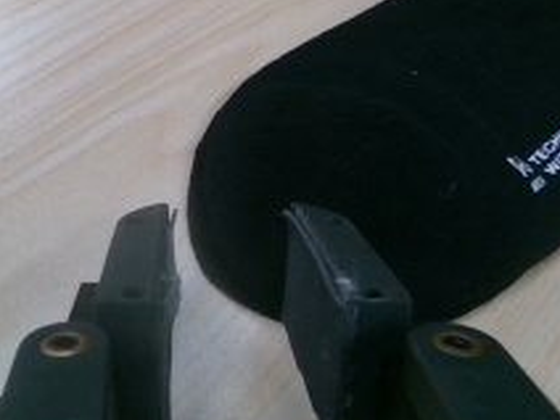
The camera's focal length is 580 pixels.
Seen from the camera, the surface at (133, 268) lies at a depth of 3.1 inches.
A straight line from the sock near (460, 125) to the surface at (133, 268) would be 4.1 inches long.
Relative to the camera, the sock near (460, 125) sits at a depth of 6.1 inches.
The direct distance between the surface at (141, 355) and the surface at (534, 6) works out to 7.2 inches.
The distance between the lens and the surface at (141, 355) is 2.8 inches.
